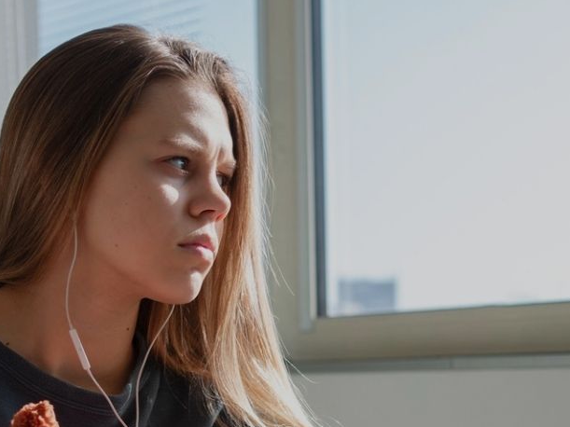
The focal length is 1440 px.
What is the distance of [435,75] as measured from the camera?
7.48 ft

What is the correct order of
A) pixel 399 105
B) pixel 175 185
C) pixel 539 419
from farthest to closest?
pixel 399 105, pixel 539 419, pixel 175 185

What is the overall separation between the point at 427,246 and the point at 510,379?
0.40 metres

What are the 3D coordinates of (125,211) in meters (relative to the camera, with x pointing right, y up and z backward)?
(-0.13, 0.00, -1.20)

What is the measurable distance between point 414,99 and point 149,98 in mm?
1146

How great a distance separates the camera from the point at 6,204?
1276 millimetres

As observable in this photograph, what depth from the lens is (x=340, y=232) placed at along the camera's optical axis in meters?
2.45

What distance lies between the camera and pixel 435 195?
2.29 m

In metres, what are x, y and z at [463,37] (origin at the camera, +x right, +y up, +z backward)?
(0.28, 0.27, -2.23)

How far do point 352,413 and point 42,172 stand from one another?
1.09m

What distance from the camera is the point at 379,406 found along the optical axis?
7.08ft

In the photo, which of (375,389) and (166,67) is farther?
(375,389)

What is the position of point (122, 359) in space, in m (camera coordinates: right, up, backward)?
(-0.15, -0.14, -1.34)

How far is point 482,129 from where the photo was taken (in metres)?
2.20

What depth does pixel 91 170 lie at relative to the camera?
1.20m

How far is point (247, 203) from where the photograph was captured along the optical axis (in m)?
1.35

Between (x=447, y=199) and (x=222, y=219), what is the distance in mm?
995

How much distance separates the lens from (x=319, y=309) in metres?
2.46

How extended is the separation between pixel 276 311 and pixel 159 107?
1.29 meters

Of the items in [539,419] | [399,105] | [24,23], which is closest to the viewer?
[539,419]

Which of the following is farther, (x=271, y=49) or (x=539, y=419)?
(x=271, y=49)

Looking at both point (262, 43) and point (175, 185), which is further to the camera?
point (262, 43)

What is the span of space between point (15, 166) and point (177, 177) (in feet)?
0.48
